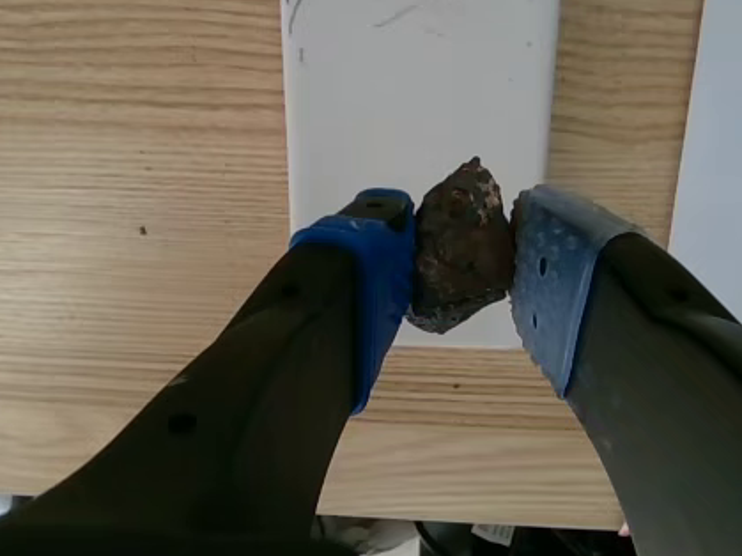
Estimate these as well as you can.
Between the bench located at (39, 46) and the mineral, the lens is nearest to the mineral.
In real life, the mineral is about 3 cm long.
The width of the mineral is 2 cm.
